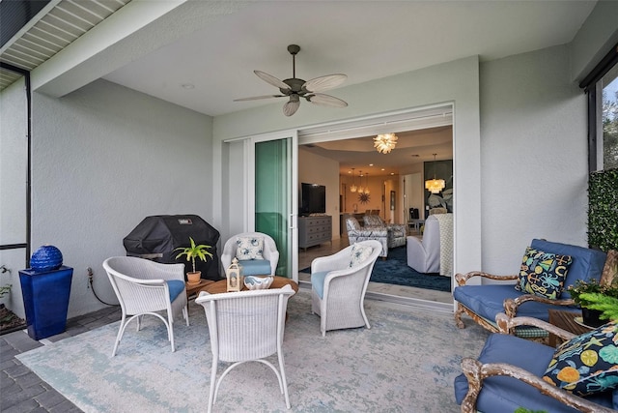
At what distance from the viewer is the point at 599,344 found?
1120mm

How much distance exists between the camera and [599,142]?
2.77m

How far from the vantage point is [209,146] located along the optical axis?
520cm

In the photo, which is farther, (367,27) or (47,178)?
(47,178)

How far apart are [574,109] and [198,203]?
5292 millimetres

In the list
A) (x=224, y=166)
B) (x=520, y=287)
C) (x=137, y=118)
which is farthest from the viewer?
(x=224, y=166)

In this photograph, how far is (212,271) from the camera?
420 cm

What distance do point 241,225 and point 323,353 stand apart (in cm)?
323

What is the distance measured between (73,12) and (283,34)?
1.72m

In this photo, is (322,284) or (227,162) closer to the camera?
(322,284)

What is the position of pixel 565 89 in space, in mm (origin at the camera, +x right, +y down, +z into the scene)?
(2746, -1252, 2986)

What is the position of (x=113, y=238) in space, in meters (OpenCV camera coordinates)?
(-2.67, 0.43, 3.80)

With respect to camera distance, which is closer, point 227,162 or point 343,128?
point 343,128

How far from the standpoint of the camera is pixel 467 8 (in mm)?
2379

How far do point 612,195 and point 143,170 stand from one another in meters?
5.37

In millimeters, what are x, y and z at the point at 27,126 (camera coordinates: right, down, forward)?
(-3126, -890, 3096)

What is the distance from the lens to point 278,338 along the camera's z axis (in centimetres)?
187

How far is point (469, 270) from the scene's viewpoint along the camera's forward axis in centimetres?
321

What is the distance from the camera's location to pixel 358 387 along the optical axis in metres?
2.00

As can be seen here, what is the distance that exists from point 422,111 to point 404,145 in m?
4.04

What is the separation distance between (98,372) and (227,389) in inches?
43.3

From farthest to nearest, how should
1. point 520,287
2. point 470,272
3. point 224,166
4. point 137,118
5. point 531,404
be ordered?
point 224,166 → point 137,118 → point 470,272 → point 520,287 → point 531,404

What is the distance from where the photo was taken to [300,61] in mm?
3252
